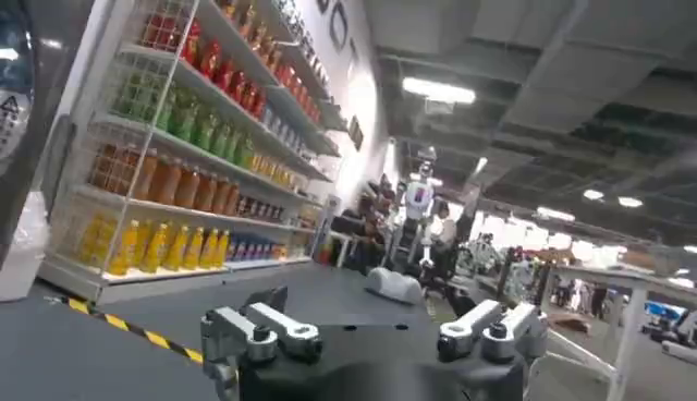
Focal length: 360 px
* **camera-to-surface at x=176, y=174 distance:** 1.74 m
* **the surface at x=415, y=196 vs the surface at x=205, y=260 nearer:** the surface at x=205, y=260
* **the surface at x=158, y=36 depth:** 1.53 m
